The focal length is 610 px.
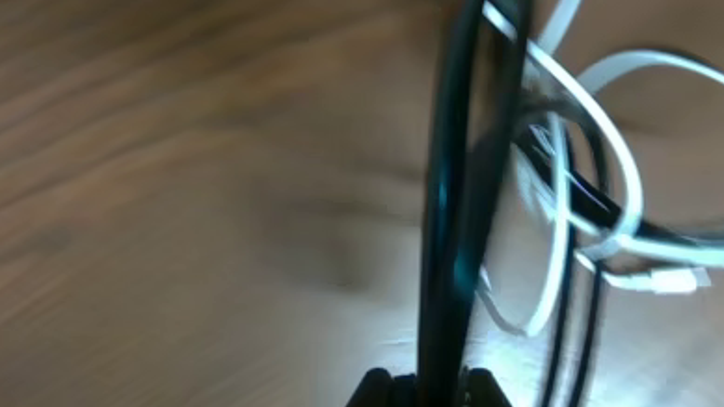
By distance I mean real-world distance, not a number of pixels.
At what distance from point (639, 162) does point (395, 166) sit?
0.327 ft

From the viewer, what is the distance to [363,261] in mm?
241

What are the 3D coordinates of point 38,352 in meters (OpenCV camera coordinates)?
(-0.123, 0.057, 0.247)

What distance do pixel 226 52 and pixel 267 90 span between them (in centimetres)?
2.0

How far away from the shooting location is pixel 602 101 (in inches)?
9.18

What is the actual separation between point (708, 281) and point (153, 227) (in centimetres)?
22.6

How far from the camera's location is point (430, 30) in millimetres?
232

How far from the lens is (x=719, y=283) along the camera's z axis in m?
0.240

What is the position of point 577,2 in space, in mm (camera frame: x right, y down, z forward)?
(86, -80, 230)

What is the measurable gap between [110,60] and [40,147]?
0.042m

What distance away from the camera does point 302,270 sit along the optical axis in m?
0.242

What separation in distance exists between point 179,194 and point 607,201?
16.9 centimetres

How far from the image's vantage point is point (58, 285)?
0.800 ft

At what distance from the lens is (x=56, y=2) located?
0.233m

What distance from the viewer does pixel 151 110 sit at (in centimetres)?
23.6

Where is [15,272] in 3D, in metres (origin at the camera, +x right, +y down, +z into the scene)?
(-0.129, 0.026, 0.243)

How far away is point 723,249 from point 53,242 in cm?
26.8

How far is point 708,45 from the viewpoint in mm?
230
